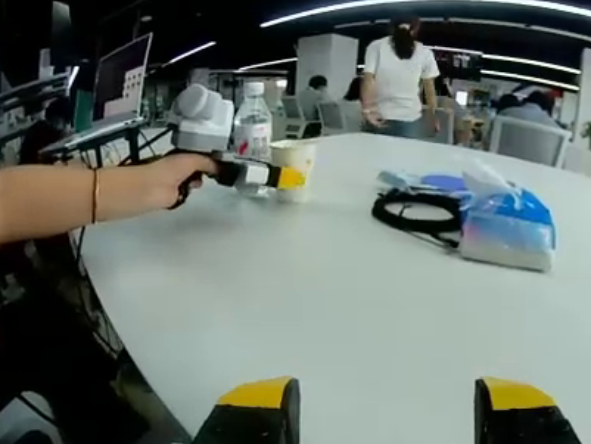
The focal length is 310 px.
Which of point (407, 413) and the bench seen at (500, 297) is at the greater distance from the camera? Given point (407, 413) and the bench seen at (500, 297), the farther one from the lens is the bench seen at (500, 297).
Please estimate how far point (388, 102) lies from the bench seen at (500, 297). The distance from point (388, 102) to the bench seen at (500, 297) is 2.001 m.
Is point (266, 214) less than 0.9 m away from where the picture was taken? Yes
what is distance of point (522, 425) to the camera Seen from the camera, point (522, 425) lies at a depth of 0.054 m.
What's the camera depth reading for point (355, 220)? The range from the camera to point (355, 220) is 0.401 m.
